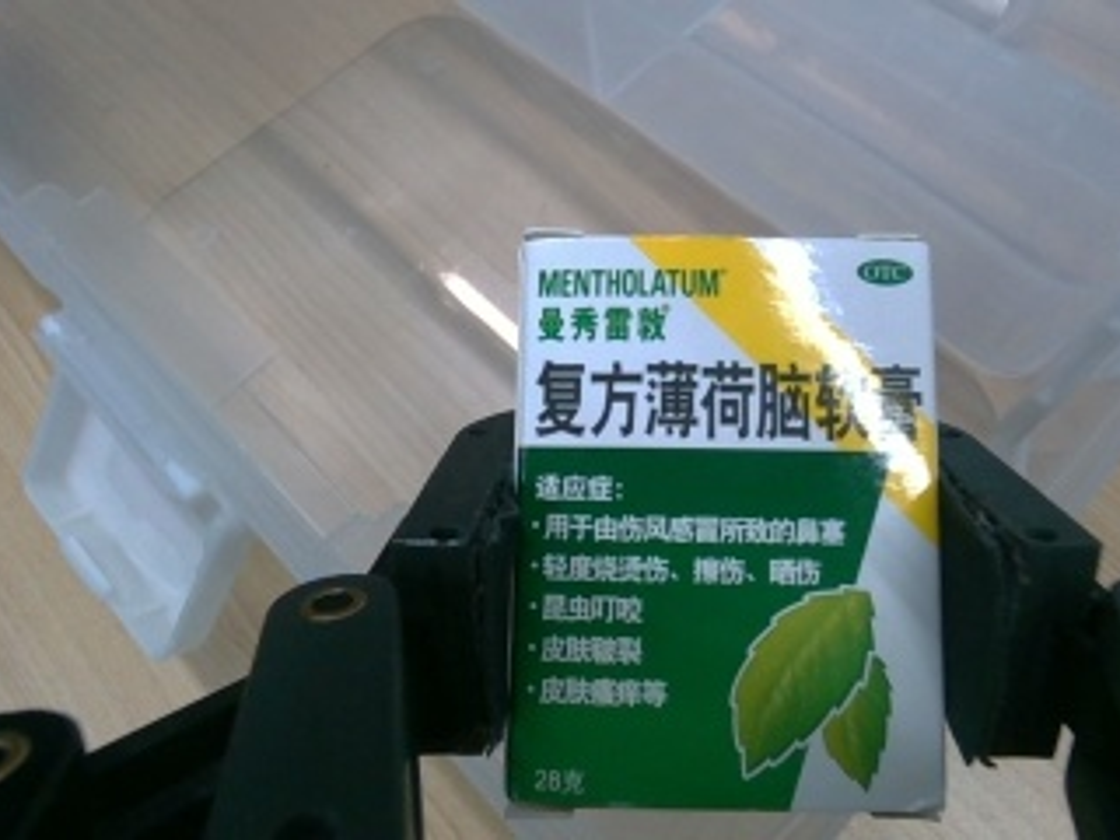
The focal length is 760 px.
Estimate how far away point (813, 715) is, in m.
0.080
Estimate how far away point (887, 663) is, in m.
0.081
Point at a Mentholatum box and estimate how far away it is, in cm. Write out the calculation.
Pixel: (726, 642)
Opposite edges: (522, 521), (935, 526)
Size in pixels = √((935 − 522)² + (526 − 521)²) = 413 px
Physical size ≈ 4.5 cm
Depth = focal length × physical size / size in pixels = 760 × 4.5 / 413 = 8.3 cm
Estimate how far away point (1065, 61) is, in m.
0.313
